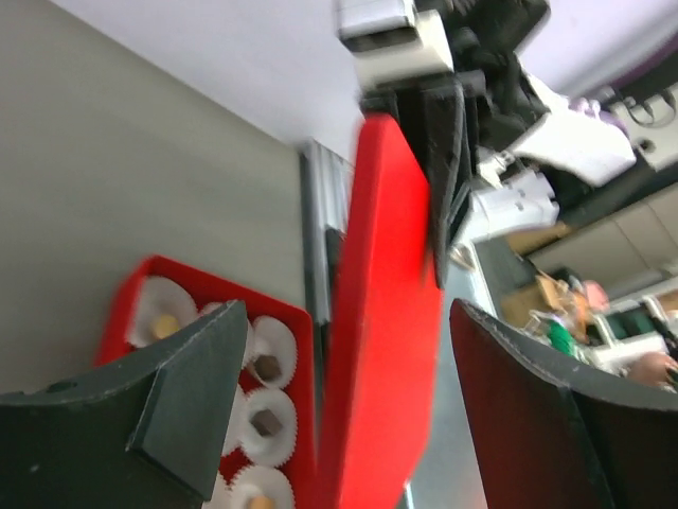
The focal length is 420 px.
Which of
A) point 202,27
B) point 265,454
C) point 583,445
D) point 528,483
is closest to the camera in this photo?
point 583,445

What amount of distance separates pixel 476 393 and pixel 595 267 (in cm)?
385.2

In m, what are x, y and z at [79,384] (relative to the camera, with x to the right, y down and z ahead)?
(-0.048, 0.023, 0.074)

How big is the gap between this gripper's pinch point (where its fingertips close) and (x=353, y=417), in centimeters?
4.2

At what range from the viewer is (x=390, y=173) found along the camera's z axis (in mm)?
178

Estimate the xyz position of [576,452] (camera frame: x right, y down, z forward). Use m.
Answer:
(0.037, 0.031, 0.065)

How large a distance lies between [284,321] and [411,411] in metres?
0.284

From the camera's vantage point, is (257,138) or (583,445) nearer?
(583,445)

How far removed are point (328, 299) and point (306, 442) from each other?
0.783 ft

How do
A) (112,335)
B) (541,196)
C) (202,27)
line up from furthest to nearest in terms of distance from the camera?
(202,27), (541,196), (112,335)

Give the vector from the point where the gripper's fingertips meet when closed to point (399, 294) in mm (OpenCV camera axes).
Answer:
(26, 0, 53)

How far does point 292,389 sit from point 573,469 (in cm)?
43.0

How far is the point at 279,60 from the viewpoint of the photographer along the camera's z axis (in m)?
0.667

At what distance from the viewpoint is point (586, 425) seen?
6.3 cm

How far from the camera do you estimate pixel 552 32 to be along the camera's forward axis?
662mm

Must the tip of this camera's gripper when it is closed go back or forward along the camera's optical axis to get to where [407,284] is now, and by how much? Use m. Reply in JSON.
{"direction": "forward", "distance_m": 0.064}

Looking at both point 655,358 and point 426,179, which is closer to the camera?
point 426,179

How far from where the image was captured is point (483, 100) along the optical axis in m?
0.324

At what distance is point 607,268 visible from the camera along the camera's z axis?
3357mm

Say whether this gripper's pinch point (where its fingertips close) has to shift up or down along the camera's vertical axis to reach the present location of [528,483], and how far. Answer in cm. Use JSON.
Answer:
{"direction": "down", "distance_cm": 2.7}

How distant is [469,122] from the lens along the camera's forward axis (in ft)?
0.908

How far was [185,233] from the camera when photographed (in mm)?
499

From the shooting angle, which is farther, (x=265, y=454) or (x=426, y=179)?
(x=265, y=454)

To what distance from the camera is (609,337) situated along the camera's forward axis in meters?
2.017

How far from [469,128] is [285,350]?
33.0 centimetres

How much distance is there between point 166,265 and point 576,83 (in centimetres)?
77.6

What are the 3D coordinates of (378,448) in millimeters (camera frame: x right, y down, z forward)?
(16, 88, 188)
